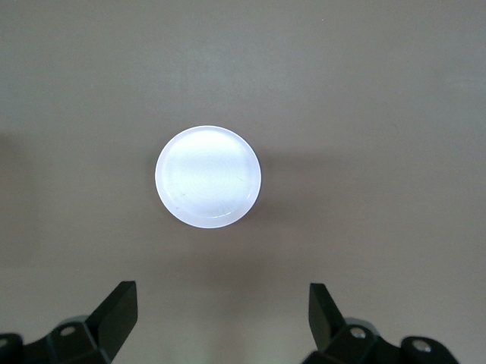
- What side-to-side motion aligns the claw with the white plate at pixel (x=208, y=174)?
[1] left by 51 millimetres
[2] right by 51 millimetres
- [1] left by 51 millimetres
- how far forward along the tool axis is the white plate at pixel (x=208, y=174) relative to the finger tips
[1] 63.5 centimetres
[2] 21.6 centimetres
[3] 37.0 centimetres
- [3] 37.0 centimetres
